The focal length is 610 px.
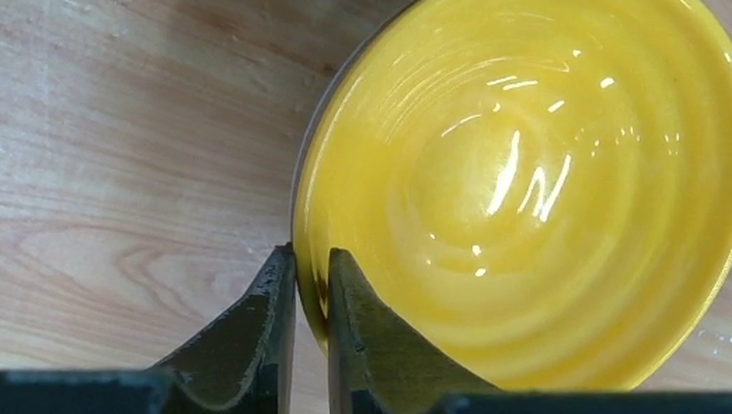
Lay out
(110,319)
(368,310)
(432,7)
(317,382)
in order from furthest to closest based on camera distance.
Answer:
(317,382), (110,319), (432,7), (368,310)

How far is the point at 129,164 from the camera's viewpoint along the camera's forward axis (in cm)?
18.4

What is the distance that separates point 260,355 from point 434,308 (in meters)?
0.11

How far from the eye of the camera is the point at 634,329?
0.619ft

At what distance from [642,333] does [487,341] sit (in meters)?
0.04

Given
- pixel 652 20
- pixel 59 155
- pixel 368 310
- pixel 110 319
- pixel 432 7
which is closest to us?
pixel 368 310

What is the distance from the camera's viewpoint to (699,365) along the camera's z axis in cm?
31.7

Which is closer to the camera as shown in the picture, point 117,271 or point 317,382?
point 117,271

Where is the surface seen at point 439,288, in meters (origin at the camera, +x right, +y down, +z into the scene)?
(0.022, 0.025, 0.188)

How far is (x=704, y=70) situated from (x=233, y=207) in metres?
0.14

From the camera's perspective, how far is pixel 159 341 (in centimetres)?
20.7

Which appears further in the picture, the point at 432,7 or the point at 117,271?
the point at 117,271

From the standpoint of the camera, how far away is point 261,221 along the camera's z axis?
0.21m

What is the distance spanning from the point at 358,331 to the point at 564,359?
0.12 meters

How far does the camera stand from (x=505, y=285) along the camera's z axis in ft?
0.64

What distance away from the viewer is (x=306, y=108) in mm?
200

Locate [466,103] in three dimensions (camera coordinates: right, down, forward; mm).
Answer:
(27, -29, 171)

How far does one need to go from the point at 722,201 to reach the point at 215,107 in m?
0.15

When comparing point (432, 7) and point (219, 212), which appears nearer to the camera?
point (432, 7)

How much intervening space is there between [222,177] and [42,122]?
0.06 meters

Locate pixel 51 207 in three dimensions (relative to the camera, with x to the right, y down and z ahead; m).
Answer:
(-0.097, 0.000, 0.179)

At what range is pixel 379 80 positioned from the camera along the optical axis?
5.54 inches

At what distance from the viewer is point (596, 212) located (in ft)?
0.63
